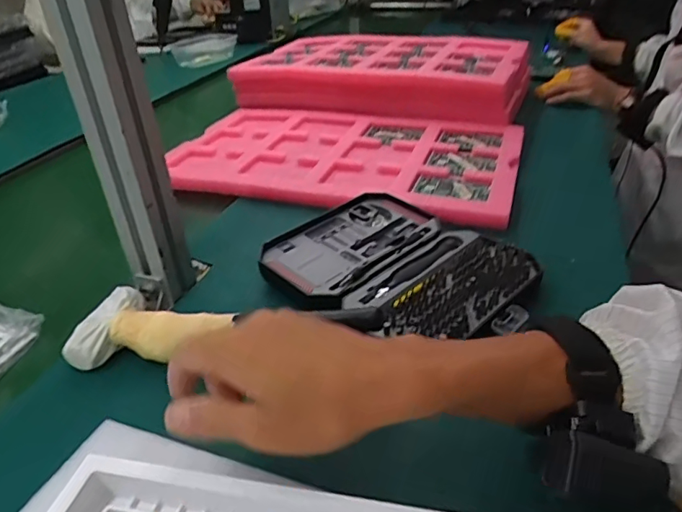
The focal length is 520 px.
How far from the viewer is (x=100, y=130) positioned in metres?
0.398

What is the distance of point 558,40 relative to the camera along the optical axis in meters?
1.346

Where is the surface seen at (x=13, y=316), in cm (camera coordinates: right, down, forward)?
(-29.5, 5.4, 47.1)

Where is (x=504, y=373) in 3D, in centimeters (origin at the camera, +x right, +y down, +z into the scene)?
(8.4, 6.1, 26.8)

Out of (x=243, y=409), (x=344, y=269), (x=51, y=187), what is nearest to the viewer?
(x=243, y=409)

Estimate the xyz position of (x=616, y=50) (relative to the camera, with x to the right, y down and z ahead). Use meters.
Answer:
(0.677, -0.507, 1.288)

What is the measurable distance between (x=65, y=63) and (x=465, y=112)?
624 millimetres

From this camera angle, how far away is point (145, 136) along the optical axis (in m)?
0.417

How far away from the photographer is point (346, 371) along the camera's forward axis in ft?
0.865

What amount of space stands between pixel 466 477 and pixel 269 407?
13.5 centimetres

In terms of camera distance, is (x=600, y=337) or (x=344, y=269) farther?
(x=344, y=269)

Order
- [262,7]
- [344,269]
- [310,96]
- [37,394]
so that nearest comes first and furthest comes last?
[37,394]
[344,269]
[310,96]
[262,7]

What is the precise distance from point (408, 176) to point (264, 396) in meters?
0.440

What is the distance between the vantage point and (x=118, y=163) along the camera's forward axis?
1.345 ft

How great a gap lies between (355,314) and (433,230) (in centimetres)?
20.0

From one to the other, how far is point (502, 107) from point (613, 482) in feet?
2.052

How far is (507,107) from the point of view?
0.778 metres

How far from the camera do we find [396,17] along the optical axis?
2216mm

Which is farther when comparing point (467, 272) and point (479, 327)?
point (467, 272)

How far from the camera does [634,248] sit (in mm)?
1014

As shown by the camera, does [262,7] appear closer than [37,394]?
No

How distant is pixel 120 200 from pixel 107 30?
132 millimetres

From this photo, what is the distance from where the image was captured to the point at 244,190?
64.6 cm
